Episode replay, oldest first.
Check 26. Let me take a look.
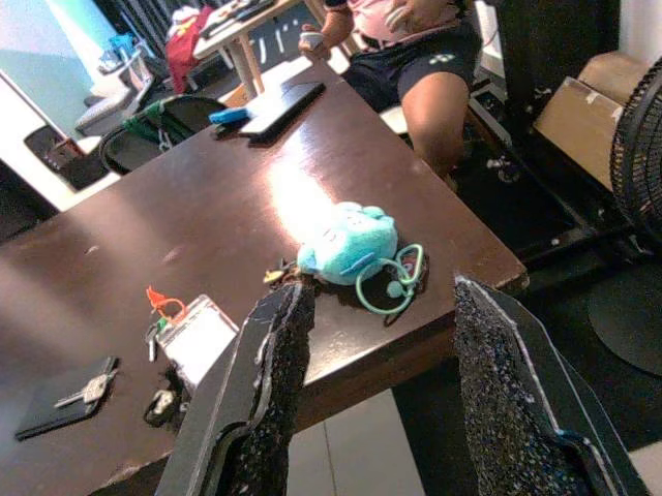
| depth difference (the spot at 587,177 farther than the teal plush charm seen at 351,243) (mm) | 689 |
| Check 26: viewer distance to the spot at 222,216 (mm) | 518 |
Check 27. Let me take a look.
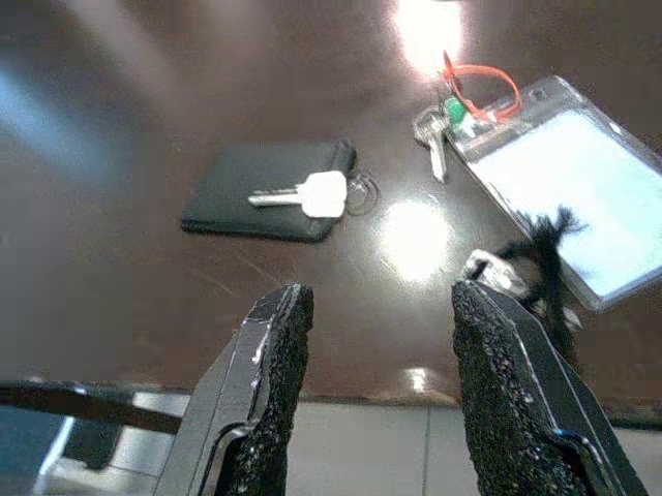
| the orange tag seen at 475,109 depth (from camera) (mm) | 212 |
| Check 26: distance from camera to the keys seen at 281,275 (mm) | 376 |
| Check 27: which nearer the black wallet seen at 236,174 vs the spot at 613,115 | spot at 613,115 |
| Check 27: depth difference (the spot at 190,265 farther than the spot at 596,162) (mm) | 60 |
